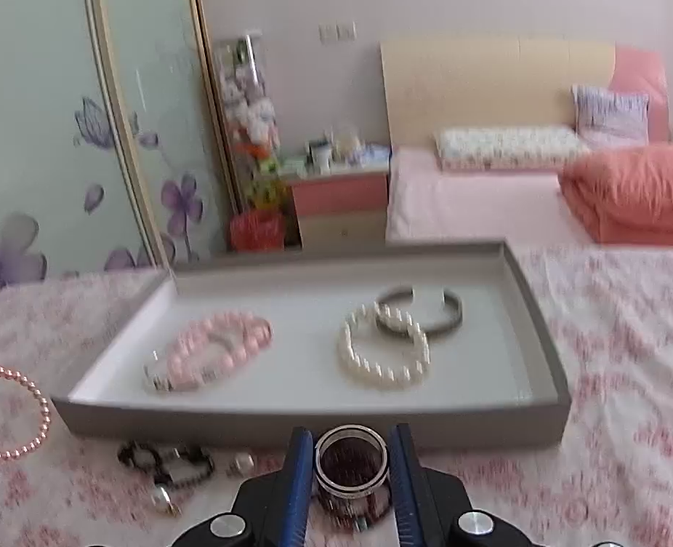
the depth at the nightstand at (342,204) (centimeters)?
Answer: The camera is 202.5 centimetres from the nightstand at (342,204).
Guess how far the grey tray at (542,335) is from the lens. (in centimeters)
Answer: The camera is 25.6 centimetres from the grey tray at (542,335).
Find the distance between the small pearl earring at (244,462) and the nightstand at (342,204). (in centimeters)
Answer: 184.9 centimetres
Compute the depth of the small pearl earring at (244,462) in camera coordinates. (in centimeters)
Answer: Around 22.5 centimetres.
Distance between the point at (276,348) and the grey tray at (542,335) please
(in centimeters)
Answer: Estimated: 18.9 centimetres.
